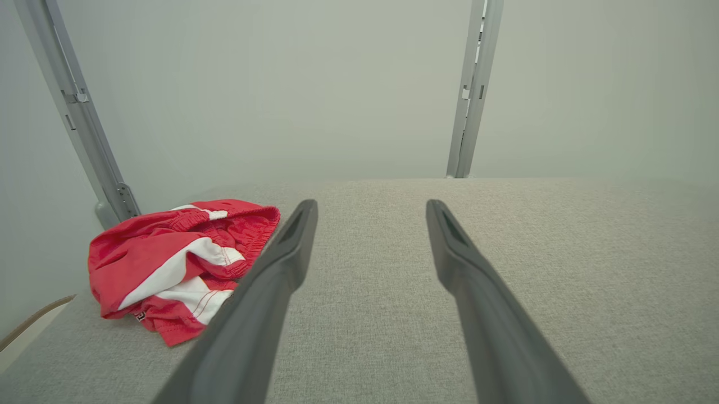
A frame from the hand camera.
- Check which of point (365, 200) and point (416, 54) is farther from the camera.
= point (416, 54)
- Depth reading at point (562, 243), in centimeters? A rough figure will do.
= 33
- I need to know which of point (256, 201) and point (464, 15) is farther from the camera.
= point (464, 15)
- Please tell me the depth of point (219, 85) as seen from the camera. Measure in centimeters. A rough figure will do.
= 69
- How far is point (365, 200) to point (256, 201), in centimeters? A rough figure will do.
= 18
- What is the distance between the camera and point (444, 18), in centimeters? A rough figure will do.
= 64
